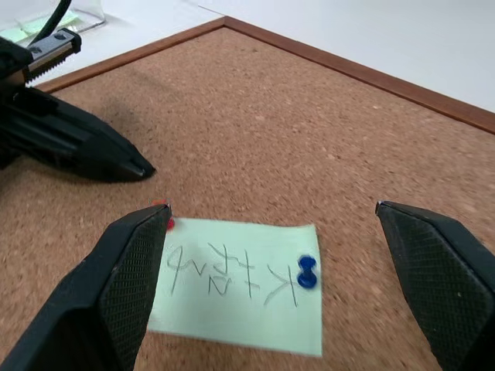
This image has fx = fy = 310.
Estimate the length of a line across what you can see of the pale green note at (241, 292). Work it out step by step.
Physical size: about 5.0 cm
Edges: (234, 342), (252, 223)
Apparent size = sqrt((252 - 234)^2 + (342 - 223)^2) = 120 px
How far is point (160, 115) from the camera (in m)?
0.20
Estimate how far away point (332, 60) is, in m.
0.24
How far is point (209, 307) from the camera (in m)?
0.11
